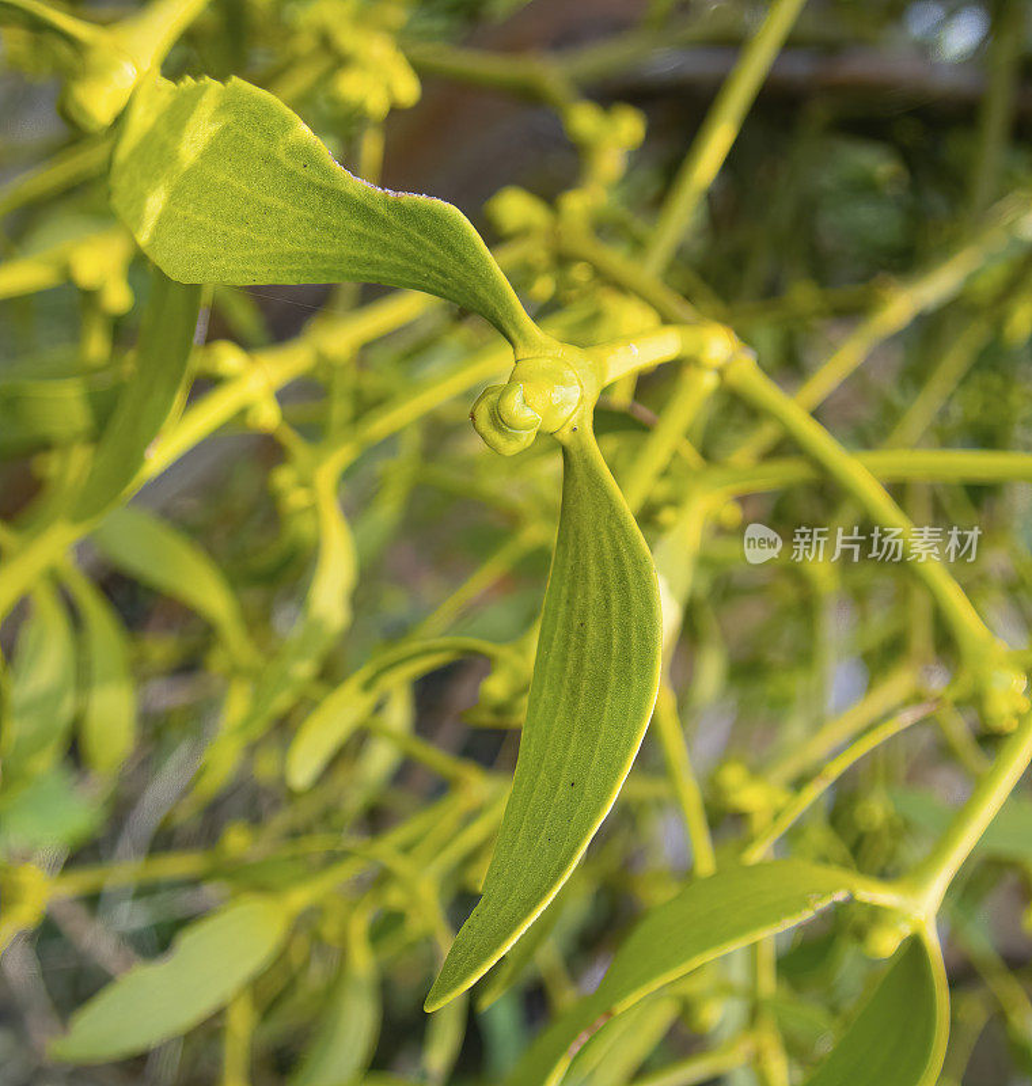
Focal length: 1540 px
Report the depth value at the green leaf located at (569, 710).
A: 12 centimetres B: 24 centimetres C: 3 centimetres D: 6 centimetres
A
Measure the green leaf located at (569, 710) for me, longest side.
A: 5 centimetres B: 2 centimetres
A
